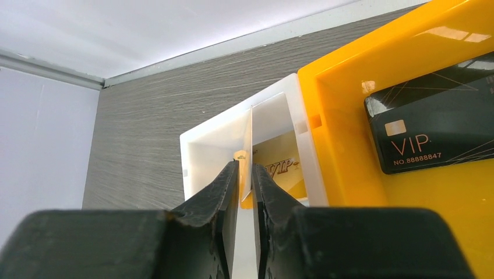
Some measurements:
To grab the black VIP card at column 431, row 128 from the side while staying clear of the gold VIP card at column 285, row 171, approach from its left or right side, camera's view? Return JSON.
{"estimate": "right"}

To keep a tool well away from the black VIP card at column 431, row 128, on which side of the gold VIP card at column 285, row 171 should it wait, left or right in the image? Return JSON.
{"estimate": "left"}

